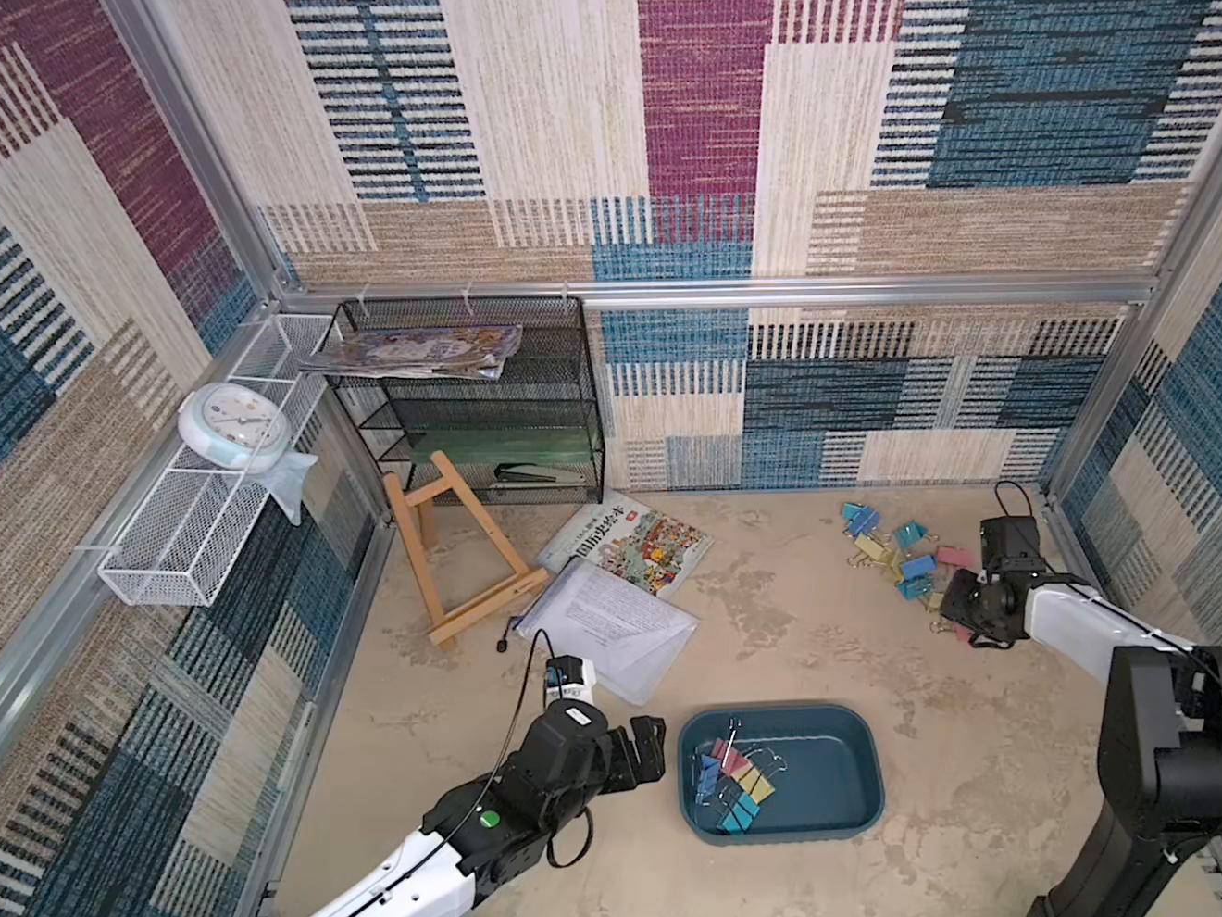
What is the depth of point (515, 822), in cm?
57.9
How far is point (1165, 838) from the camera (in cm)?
53.3
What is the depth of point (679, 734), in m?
0.880
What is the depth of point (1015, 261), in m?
0.947
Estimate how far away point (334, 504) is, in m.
1.117
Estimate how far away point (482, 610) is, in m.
1.028
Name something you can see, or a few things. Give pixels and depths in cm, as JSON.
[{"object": "teal plastic storage box", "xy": [838, 796], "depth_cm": 89.3}, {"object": "black wire shelf rack", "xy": [537, 421], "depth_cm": 113.9}, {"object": "teal binder clip pile", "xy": [912, 532], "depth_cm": 111.2}, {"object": "yellow binder clip pile", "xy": [870, 547], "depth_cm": 114.0}, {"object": "colourful picture book", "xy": [655, 549], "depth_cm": 113.9}, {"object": "wooden easel stand", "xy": [527, 581], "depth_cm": 105.0}]
